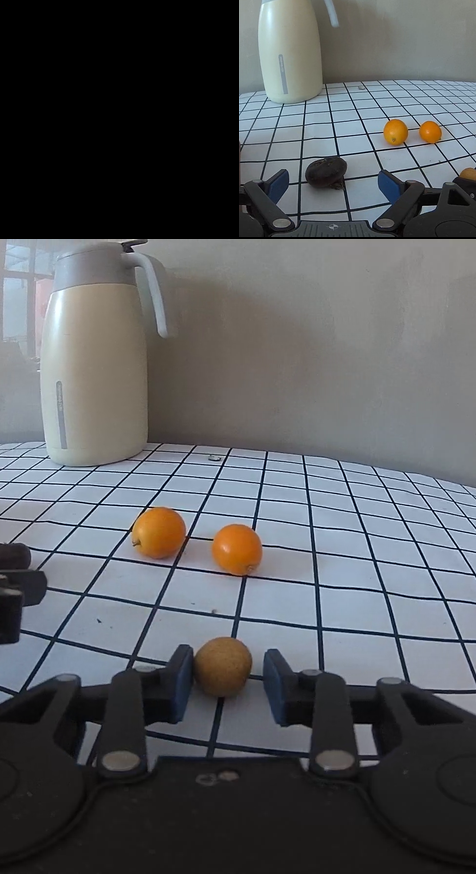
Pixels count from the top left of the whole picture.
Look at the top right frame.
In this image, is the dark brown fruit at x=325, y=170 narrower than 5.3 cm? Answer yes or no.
yes

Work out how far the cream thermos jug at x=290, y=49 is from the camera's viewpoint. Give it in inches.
It's roughly 11.6 in from the lens.

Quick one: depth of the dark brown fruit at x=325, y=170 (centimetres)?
Somewhere near 16.7 cm.

